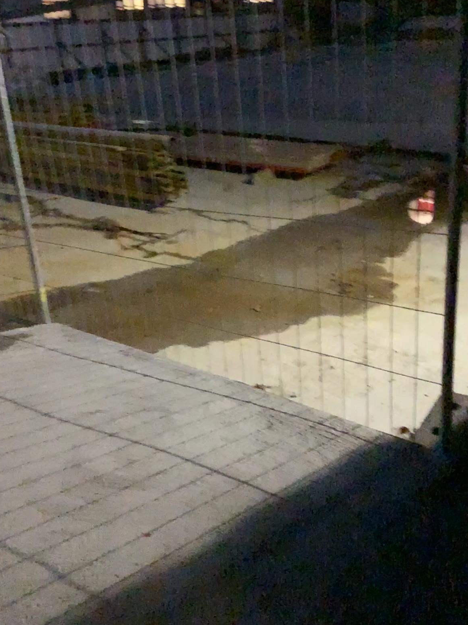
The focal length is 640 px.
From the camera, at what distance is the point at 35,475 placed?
2452mm

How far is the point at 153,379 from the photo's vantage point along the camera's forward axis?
306 cm

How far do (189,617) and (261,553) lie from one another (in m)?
0.30

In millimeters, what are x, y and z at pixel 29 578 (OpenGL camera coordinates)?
(-626, -812, -1968)

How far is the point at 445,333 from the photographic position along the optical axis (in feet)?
8.16

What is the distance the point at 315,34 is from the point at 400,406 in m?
1.77

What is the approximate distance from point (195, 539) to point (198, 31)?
186 centimetres

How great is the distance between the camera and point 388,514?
2.06m

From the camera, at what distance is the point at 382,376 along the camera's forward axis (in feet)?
10.5

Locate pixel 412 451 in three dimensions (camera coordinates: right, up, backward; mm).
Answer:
(647, -503, -2348)

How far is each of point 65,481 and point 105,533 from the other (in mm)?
363

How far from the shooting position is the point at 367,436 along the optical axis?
247 centimetres

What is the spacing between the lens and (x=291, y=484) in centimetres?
224

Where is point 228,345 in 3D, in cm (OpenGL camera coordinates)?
(-3, -20, -380)

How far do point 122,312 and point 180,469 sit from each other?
2211mm

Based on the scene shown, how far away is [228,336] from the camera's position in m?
3.92

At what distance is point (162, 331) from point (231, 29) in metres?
2.19

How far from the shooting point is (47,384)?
3.13 meters
